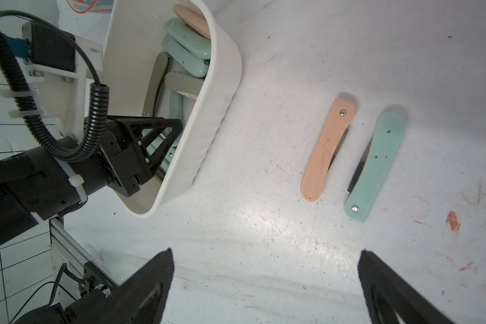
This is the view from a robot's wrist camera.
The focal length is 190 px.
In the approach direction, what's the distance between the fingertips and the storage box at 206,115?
5.1in.

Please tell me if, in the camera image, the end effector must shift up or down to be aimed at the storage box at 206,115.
Up.

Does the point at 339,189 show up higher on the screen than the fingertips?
Yes.

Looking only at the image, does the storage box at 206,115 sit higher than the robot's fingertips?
Yes.

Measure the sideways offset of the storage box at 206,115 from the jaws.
2.4in to the left.

